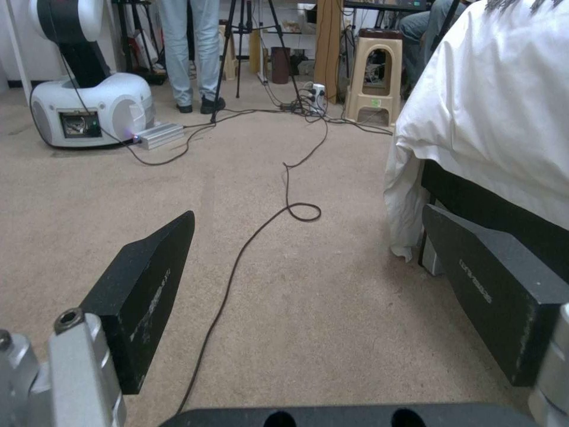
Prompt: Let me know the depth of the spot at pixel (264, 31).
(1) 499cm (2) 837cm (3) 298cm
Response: (3) 298cm

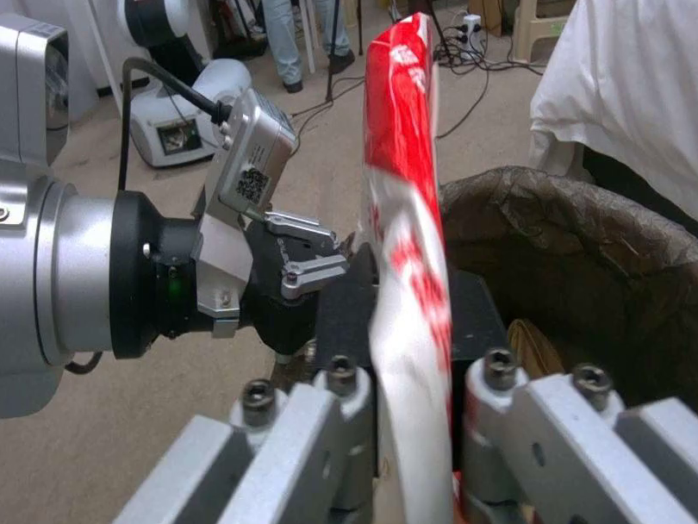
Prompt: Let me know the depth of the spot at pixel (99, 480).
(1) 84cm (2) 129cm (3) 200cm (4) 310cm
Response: (1) 84cm

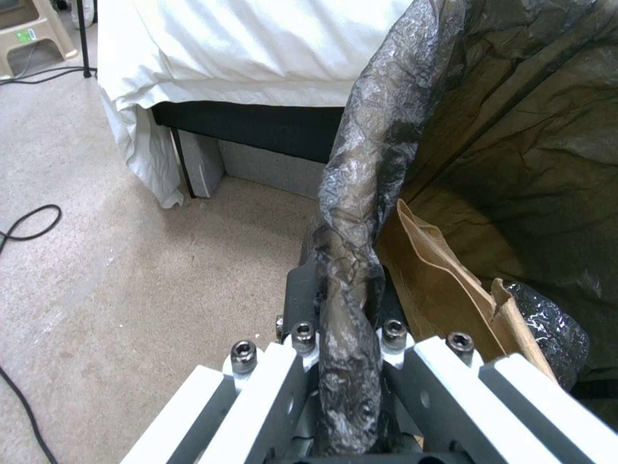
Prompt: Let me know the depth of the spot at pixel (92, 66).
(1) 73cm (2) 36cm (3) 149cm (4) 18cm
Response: (3) 149cm

